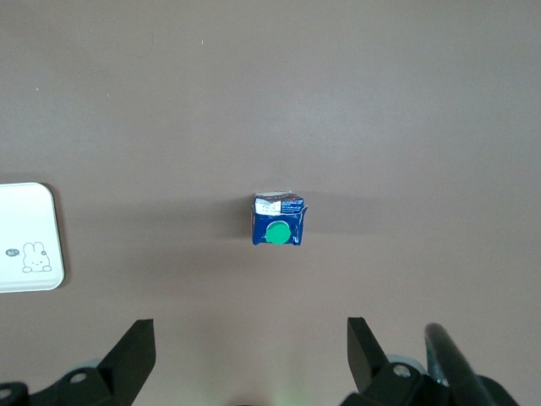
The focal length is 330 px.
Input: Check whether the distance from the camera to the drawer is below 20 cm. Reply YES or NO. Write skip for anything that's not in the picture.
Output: skip
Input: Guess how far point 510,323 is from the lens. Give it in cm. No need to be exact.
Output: Estimated at 68 cm.
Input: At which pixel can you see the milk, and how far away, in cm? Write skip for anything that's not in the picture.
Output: 278,219, 45 cm
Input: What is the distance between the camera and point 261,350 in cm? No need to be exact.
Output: 69 cm.
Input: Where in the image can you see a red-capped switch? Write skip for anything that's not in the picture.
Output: skip
